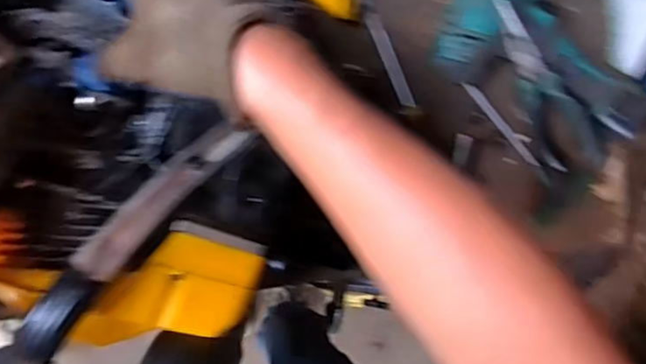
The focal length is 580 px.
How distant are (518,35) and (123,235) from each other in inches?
13.98

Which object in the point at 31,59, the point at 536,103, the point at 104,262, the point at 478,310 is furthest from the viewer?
the point at 536,103

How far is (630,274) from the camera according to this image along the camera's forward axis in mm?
1333

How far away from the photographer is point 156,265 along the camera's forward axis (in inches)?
13.84

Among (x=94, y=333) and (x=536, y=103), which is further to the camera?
(x=536, y=103)

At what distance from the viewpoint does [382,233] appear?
11.53 inches

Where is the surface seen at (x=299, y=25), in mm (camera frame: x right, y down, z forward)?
(-21, -138, 511)

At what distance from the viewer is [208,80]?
11.53 inches

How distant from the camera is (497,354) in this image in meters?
0.273

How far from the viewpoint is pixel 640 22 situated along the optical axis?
0.522 meters

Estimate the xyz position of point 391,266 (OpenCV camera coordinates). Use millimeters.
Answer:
(35, 43, 295)

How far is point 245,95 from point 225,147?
3.92 inches

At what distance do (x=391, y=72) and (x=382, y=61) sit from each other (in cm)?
1.2

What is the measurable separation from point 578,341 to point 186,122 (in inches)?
10.07

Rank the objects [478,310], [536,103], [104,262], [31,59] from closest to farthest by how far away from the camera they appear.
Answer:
[478,310]
[104,262]
[31,59]
[536,103]

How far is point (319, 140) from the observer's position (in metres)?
0.287

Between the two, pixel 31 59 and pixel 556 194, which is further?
pixel 556 194

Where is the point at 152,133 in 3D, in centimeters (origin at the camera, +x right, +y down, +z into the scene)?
(-11.3, -3.2, 37.9)

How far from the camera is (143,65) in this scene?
12.11 inches

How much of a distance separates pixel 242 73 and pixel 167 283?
148 mm

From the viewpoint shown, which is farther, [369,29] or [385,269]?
[369,29]

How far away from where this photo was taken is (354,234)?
0.983ft

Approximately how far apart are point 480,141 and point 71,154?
13.63 inches
